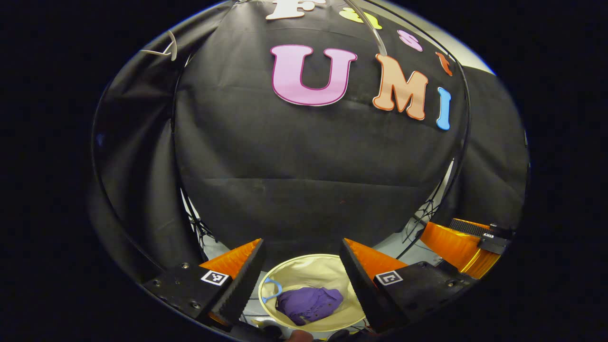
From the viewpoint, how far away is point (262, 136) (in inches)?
17.73

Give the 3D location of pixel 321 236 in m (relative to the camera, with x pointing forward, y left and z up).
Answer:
(0.654, -0.083, -0.335)

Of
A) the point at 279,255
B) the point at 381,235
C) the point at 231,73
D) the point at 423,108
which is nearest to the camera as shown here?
the point at 231,73

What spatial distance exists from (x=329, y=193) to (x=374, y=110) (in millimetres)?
388

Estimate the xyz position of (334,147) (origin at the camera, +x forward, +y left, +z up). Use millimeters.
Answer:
(502, -104, 102)

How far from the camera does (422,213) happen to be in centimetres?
108.1

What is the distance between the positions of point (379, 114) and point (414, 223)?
1.350 m

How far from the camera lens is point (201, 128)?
0.388 m

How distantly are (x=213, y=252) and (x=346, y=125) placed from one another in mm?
1069

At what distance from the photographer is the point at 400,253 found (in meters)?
0.872

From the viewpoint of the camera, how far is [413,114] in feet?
1.508

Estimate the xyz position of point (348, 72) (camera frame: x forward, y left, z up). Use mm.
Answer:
(391, -152, 390)

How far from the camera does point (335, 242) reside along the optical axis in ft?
2.286

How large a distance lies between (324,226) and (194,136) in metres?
0.650

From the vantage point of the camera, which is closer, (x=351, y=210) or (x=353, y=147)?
(x=353, y=147)

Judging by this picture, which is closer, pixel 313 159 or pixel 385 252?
pixel 313 159

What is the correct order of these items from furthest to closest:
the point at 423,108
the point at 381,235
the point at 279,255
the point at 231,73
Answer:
the point at 381,235 → the point at 279,255 → the point at 423,108 → the point at 231,73

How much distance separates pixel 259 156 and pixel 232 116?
177 mm

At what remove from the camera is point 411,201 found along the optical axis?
2.131ft

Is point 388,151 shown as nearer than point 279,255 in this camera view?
Yes

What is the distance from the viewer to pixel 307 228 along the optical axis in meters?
0.615

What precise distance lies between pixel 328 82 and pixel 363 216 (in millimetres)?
644

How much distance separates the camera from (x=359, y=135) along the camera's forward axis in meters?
0.495
